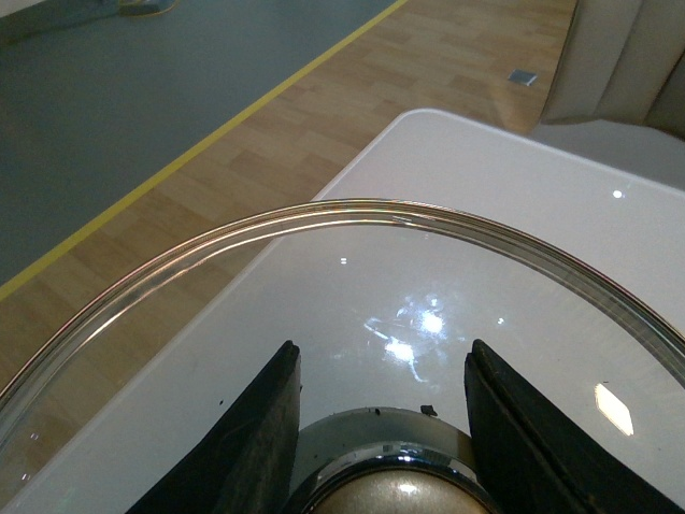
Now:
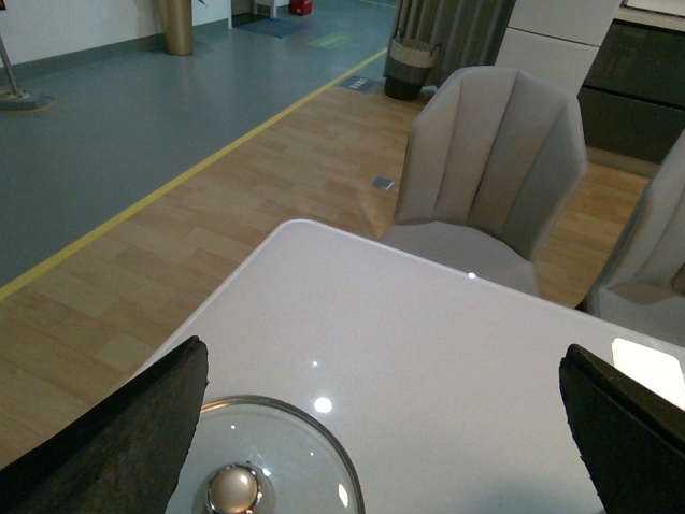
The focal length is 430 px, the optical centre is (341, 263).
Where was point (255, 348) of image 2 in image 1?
[361, 271]
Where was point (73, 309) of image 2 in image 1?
[193, 212]
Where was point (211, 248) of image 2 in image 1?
[324, 154]
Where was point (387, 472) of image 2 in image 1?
hidden
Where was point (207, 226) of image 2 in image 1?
[320, 129]
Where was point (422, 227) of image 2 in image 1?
[578, 126]
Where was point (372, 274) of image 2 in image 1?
[522, 181]
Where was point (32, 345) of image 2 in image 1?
[159, 245]
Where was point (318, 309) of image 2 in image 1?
hidden
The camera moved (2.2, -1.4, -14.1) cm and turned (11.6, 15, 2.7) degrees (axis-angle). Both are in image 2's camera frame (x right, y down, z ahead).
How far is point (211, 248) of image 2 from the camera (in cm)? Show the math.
Match in image 1: (324, 154)
Lens distortion: small
Corrected for the turn = (324, 154) rotated by (-11.6, -15, -2.7) degrees = (206, 244)
Disparity in x = 206 - 211 = -5 px, too small to triangulate
Estimated depth: about 189.7 cm
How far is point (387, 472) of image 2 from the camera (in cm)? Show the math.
Match in image 1: hidden, so can't triangulate
Estimated depth: about 44.8 cm
